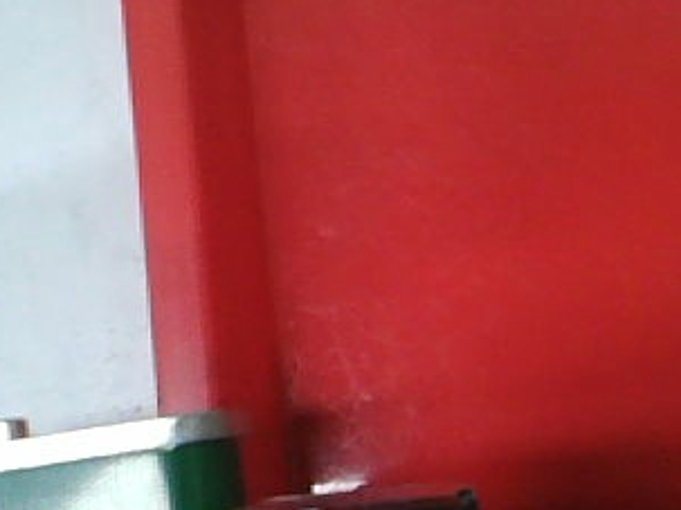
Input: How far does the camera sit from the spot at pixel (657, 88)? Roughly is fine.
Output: About 27 centimetres.
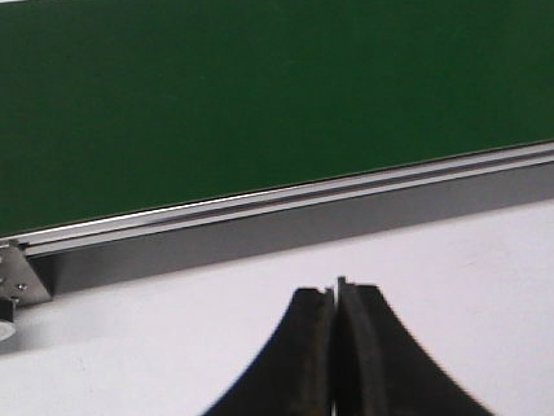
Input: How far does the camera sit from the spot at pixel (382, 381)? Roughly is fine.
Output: About 8 centimetres.
